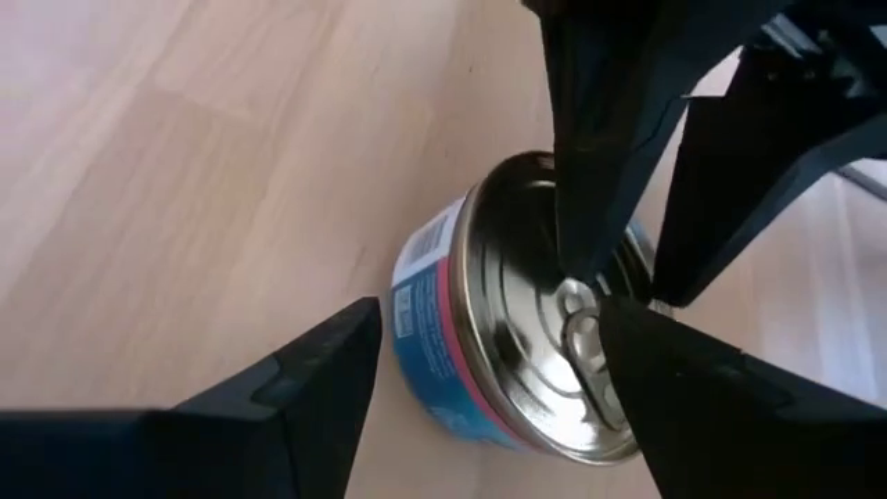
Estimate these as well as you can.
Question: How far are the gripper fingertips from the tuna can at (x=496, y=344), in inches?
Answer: I estimate 0.2 inches.

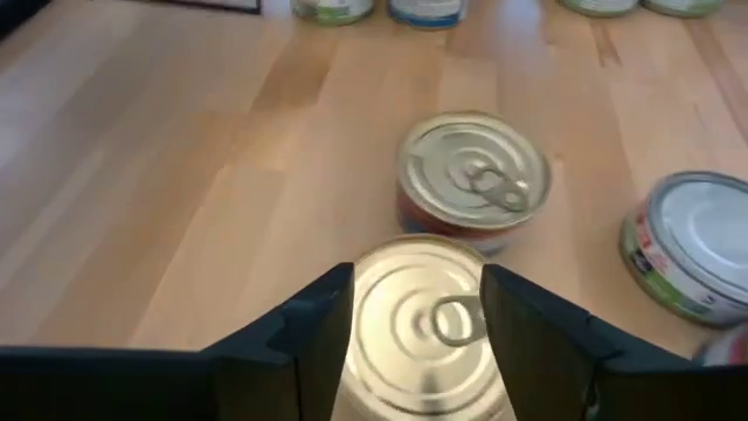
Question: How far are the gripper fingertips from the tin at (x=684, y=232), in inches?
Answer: I estimate 6.9 inches.

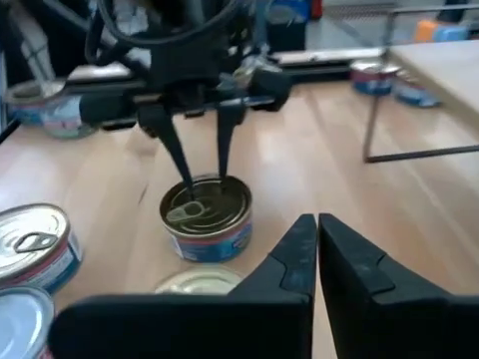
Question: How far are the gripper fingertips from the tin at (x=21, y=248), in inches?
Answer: I estimate 11.1 inches.

